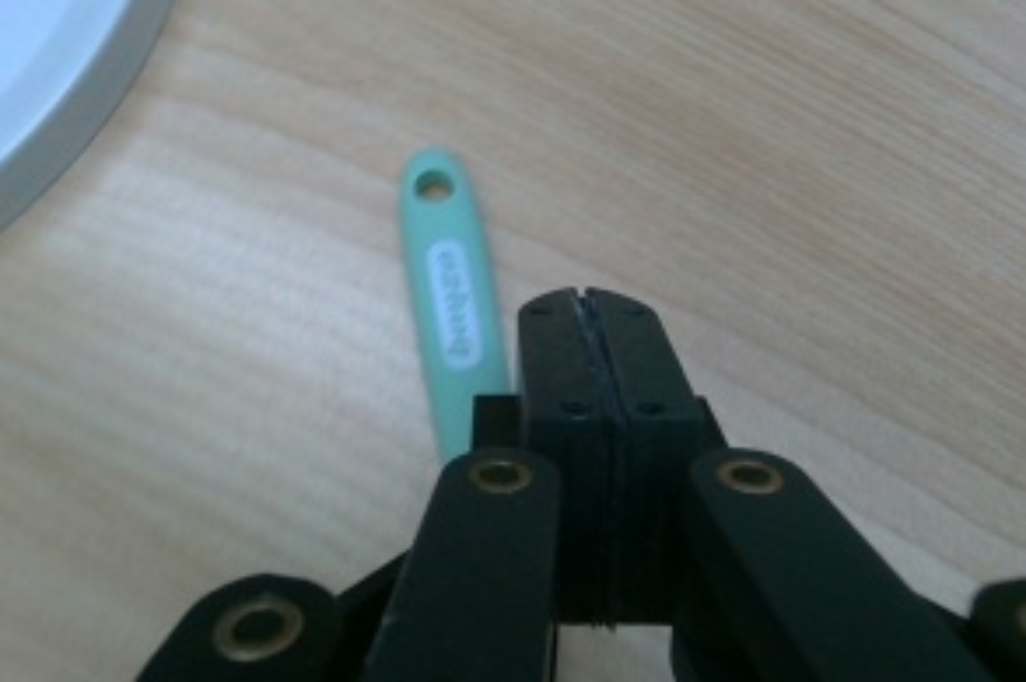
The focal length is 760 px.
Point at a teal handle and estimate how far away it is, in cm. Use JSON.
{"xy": [449, 264], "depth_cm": 13.9}
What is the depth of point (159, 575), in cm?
12.5
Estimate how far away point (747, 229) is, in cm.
14.9
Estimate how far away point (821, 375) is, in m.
0.14
